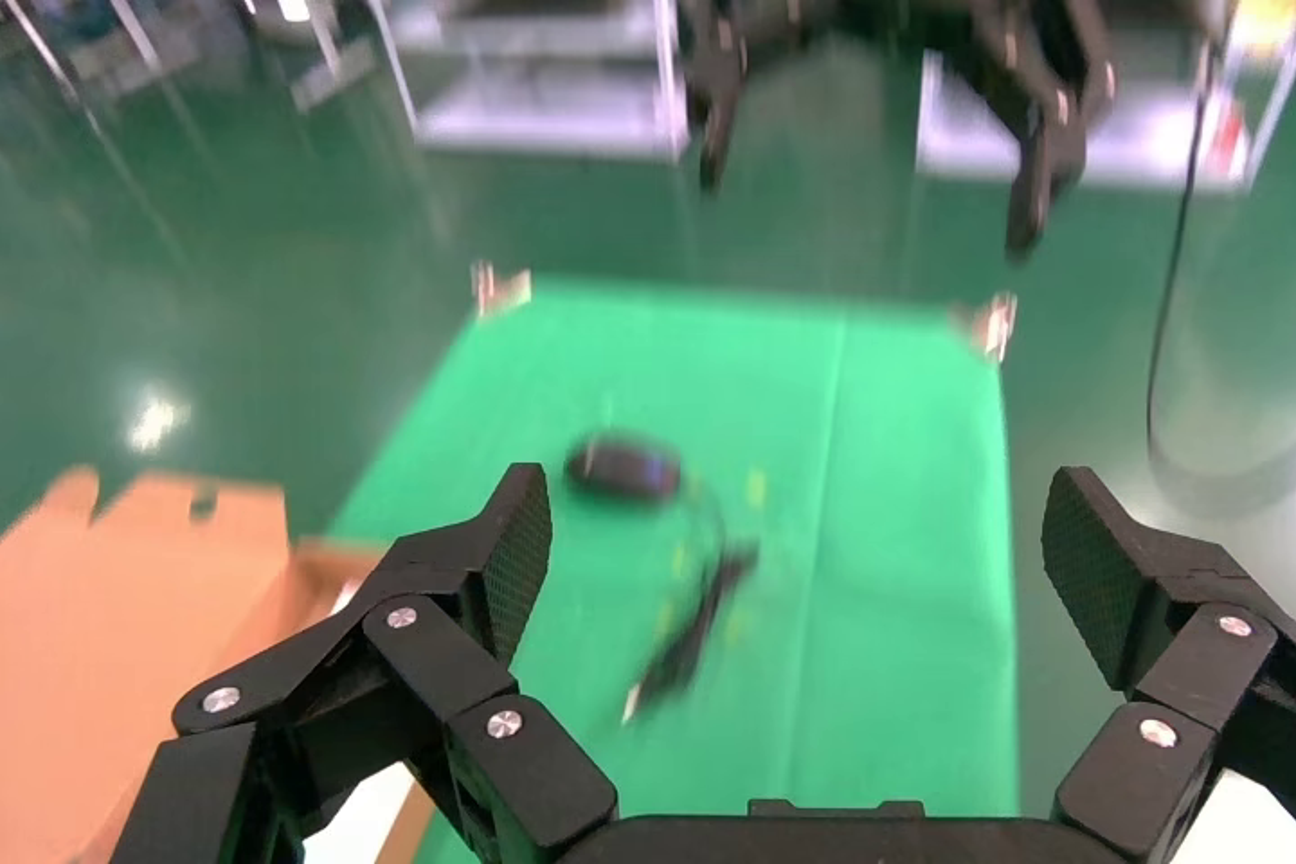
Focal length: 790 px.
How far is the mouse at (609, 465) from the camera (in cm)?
69.9
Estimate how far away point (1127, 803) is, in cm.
7.5
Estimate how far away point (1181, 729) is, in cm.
8.4
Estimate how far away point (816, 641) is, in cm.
58.2
